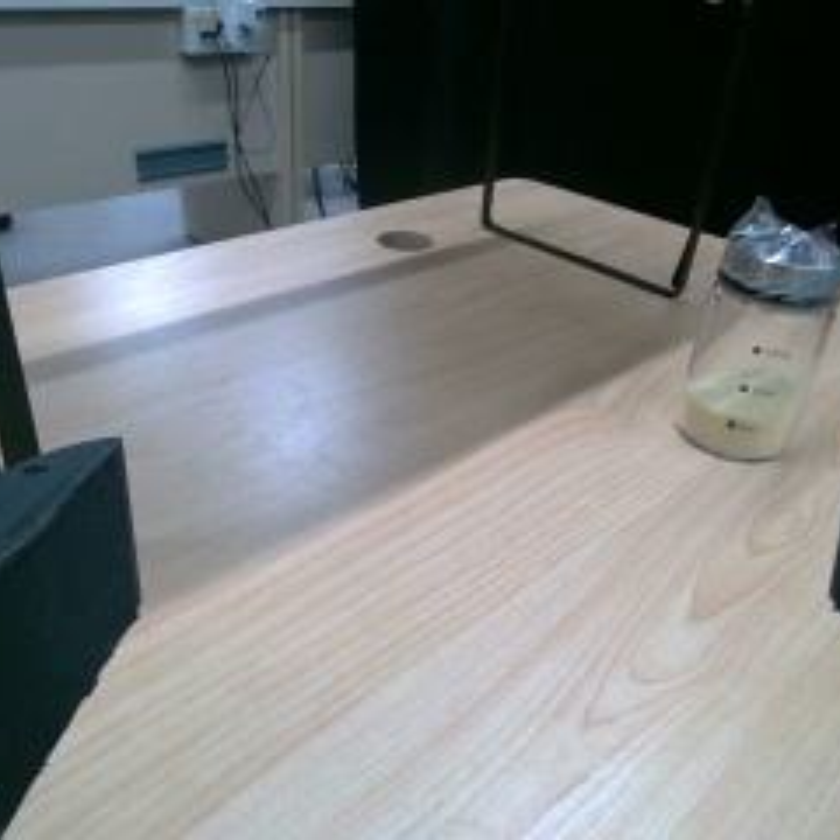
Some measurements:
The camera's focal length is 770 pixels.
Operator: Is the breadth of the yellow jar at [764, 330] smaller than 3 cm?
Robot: No
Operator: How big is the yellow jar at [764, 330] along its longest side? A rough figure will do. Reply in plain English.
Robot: I make the yellow jar at [764, 330] about 14 cm.
